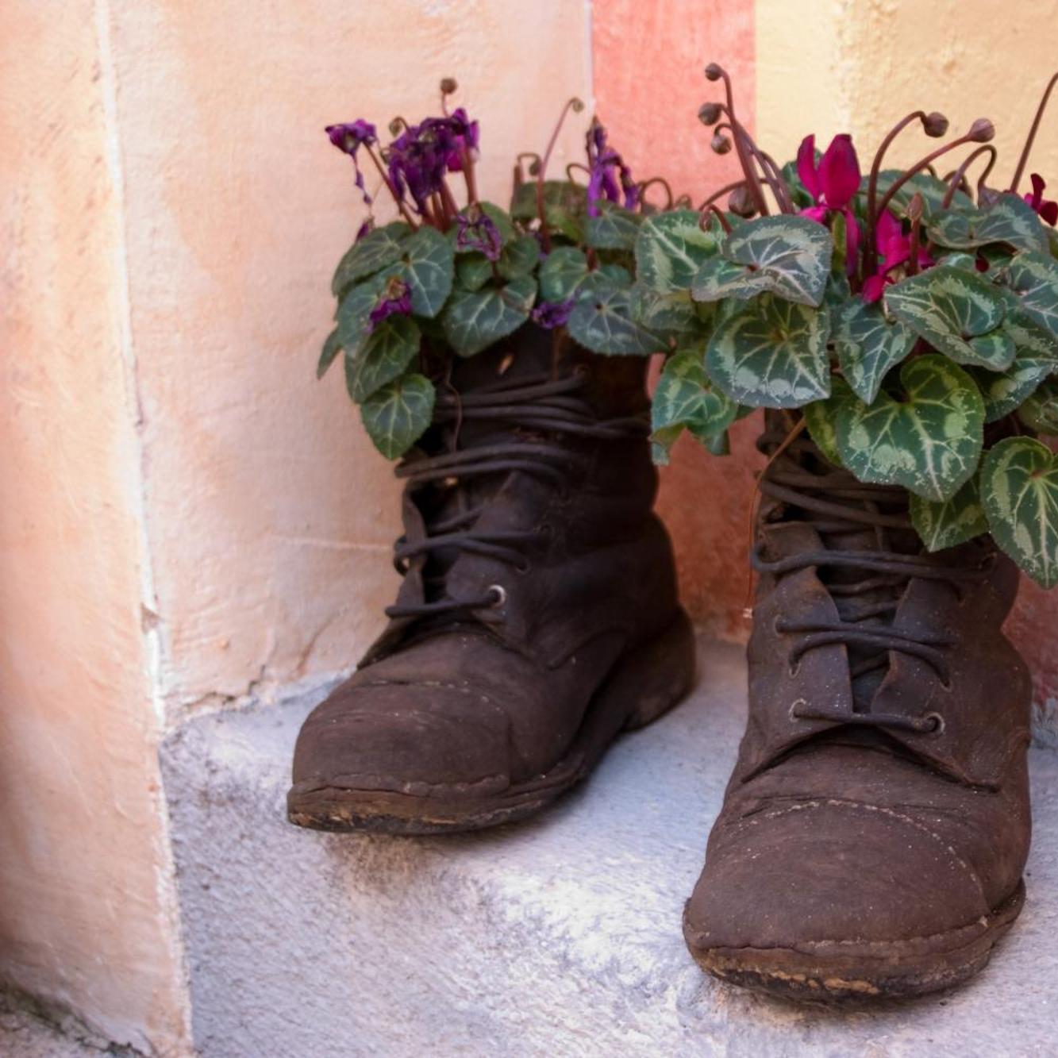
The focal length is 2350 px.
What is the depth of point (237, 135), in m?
1.048
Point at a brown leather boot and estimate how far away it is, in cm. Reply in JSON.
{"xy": [865, 756], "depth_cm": 87.5}
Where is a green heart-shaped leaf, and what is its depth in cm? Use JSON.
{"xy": [911, 429], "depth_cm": 86.3}
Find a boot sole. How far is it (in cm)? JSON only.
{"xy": [519, 801], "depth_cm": 95.1}
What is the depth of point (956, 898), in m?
0.821
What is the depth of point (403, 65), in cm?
110.9
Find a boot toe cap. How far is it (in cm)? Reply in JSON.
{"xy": [830, 883], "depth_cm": 80.3}
